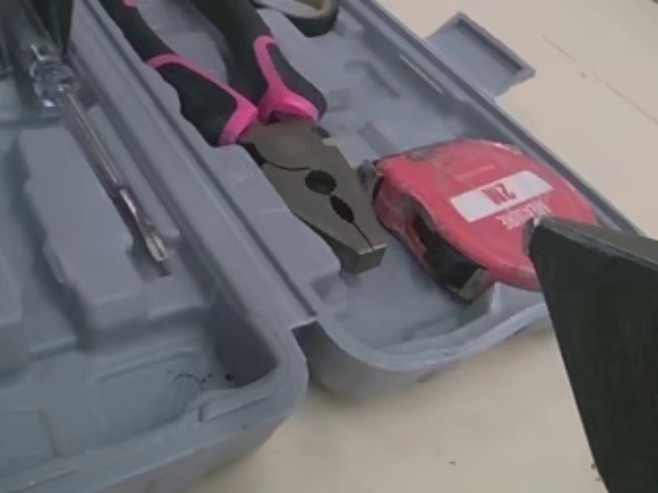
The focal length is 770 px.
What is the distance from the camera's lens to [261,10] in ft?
0.96

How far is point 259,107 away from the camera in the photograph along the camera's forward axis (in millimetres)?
247

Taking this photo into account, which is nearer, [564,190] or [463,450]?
[463,450]

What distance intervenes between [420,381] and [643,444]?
0.12 m

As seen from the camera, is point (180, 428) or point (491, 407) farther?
point (491, 407)

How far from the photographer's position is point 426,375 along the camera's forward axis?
0.20 m

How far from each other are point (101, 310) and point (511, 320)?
0.343 ft

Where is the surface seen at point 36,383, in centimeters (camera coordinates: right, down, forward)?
(-6.1, 2.9, 16.0)

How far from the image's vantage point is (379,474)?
18.6cm

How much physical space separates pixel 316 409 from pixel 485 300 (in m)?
0.06

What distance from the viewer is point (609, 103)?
1.179ft

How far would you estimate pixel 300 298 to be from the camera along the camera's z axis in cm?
19.3

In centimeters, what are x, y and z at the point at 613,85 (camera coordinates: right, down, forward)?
(13.0, -7.5, 37.3)

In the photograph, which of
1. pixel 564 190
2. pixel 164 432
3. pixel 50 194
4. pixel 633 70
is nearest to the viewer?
pixel 164 432

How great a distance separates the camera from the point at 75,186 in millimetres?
197

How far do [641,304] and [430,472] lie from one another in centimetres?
11.8

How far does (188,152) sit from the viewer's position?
218 millimetres

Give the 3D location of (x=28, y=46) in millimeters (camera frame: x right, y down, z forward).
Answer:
(-92, -61, 225)

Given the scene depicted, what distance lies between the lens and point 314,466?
181mm

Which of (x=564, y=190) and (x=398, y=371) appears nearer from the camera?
(x=398, y=371)

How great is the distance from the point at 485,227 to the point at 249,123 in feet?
0.25

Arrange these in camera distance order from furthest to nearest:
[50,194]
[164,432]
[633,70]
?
[633,70] > [50,194] > [164,432]

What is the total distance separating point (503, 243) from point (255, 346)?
0.276 ft
